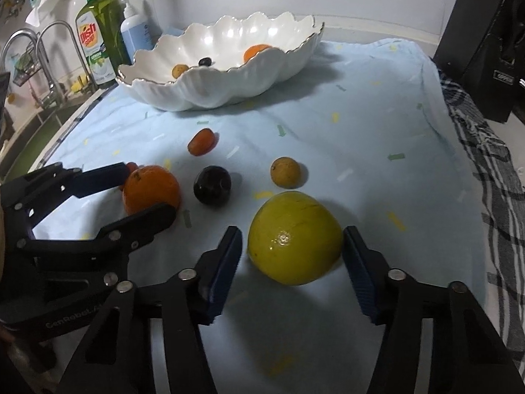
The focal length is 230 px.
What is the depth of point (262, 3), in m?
0.336
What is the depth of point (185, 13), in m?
0.352
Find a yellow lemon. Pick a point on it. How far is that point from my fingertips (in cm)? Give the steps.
Where the fingertips would meet: at (293, 231), depth ≈ 12.9 cm
Yellow lemon: at (295, 238), depth ≈ 9.2 cm
Ahead = object depth − fingertip depth = 9.2 − 12.9 = -3.7 cm
Right of the fingertips ≈ 0.0 cm
Down from the fingertips ≈ -0.8 cm
Straight-line distance = √(ahead² + right² + down²) = √((-3.7)² + 0.0² + (-0.8)²) = 3.8 cm
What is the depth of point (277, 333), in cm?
9.7
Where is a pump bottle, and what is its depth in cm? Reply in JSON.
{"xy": [136, 26], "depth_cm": 31.5}
